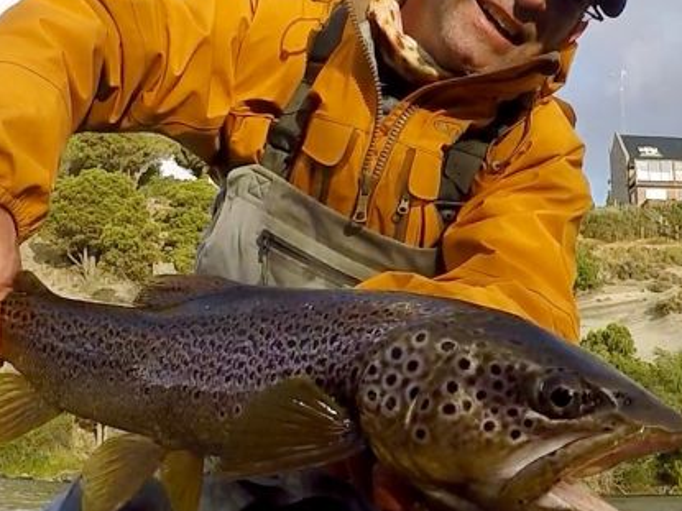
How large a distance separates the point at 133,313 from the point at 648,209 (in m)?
62.5

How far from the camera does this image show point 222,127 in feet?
15.3

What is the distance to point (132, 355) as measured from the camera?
135 inches

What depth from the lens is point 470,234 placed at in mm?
4213

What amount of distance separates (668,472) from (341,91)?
3008cm

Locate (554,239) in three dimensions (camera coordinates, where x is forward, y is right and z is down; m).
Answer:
(4.26, 0.81, -0.06)

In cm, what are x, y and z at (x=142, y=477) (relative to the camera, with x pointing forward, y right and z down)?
(344, -60, 67)

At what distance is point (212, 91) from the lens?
15.0 ft

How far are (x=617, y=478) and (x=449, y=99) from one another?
102ft

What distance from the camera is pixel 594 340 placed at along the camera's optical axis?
37.3m

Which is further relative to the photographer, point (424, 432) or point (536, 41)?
point (536, 41)

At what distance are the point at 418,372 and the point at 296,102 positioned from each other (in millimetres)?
1955

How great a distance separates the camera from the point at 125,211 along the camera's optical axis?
49195 millimetres

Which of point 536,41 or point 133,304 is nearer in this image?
point 133,304

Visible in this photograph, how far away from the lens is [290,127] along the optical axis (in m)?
4.54

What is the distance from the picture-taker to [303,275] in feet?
14.5

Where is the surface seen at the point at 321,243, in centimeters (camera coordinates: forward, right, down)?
(444, -8, -5)

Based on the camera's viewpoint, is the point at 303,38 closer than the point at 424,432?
No

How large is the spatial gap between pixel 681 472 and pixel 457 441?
3110 cm

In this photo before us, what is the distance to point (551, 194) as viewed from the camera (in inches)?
175

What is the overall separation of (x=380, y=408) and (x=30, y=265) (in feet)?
162

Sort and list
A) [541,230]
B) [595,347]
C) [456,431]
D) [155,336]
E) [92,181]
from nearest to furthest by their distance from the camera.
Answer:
[456,431] < [155,336] < [541,230] < [595,347] < [92,181]

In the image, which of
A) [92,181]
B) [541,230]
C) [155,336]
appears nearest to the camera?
[155,336]
